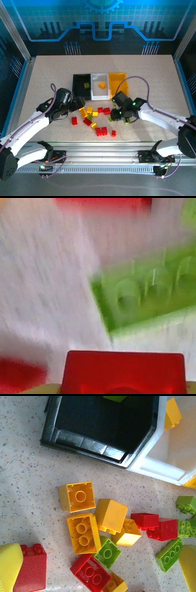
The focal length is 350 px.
The z-distance from the camera to the spot at (x=134, y=271) is 0.167 m.
From where the picture was taken, the spot at (x=136, y=323) is about 0.170 m away.
In this image, the depth of the spot at (x=98, y=250) is roughly 0.182 m.
From the spot at (x=134, y=271) to the spot at (x=92, y=258) it is 0.028 m.
Measured from the camera, the spot at (x=99, y=225) is 0.180 m away.
The spot at (x=92, y=258) is at a depth of 0.184 m.
